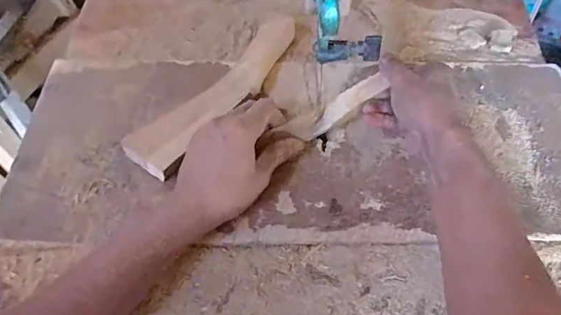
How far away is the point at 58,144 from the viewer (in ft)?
1.64

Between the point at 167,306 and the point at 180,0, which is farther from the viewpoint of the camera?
the point at 180,0

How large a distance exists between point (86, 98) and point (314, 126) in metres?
0.26

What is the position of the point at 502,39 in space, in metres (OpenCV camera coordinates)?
(0.289, -0.155, 0.571)

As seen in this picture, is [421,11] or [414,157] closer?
[414,157]

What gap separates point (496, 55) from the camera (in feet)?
1.83

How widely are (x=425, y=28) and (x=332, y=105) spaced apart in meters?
0.21

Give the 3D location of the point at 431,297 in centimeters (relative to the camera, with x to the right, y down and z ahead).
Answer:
(14.1, 13.1, 40.3)

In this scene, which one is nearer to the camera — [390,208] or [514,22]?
[390,208]

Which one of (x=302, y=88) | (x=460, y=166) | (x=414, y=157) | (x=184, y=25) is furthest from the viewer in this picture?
(x=184, y=25)

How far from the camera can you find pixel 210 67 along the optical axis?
55.3 cm

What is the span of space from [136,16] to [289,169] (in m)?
0.30

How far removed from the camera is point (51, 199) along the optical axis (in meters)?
0.46

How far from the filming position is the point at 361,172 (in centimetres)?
47.1

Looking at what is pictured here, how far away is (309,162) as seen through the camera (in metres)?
0.48

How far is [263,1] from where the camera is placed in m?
0.64

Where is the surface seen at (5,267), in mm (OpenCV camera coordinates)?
(-248, 101, 433)

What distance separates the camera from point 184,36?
0.60m

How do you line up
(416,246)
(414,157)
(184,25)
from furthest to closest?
1. (184,25)
2. (414,157)
3. (416,246)

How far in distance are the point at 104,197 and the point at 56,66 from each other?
19.2cm

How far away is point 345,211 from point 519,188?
18.6cm

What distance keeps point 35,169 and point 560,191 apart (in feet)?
1.78

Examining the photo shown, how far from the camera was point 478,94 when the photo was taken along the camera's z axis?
0.52 m
